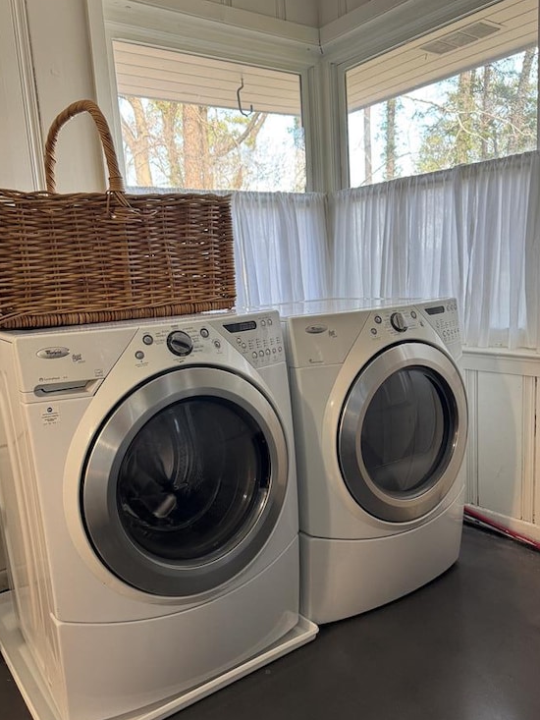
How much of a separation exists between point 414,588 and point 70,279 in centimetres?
141

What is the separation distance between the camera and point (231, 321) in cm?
143

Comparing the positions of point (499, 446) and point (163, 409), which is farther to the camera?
point (499, 446)

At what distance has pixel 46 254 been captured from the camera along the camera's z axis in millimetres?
1328

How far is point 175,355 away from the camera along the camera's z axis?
4.24ft

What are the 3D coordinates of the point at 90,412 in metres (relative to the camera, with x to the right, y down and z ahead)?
(-0.38, 0.11, 1.19)

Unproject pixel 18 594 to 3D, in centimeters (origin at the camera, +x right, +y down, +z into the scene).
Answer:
(-73, 68, 162)

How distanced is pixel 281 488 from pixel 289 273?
1.32 m

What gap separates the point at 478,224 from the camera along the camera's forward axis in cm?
213

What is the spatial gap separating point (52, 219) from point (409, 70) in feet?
5.82

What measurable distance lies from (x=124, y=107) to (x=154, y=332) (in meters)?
1.33

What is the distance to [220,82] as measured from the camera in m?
2.48

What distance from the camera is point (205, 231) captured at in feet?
5.08

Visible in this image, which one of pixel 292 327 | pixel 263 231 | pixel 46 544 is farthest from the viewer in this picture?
pixel 263 231

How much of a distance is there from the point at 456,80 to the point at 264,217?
906 millimetres

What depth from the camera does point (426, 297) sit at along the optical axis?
2373mm

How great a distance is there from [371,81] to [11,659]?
262 cm

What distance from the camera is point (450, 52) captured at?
89.1 inches

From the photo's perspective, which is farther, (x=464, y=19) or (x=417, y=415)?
(x=464, y=19)

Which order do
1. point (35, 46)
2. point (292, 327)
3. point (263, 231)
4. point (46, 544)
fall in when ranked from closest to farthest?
point (46, 544) → point (292, 327) → point (35, 46) → point (263, 231)

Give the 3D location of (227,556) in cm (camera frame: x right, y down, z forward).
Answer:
(-11, 48, 139)

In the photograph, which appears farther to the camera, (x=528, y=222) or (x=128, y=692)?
(x=528, y=222)

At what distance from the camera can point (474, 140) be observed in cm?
219
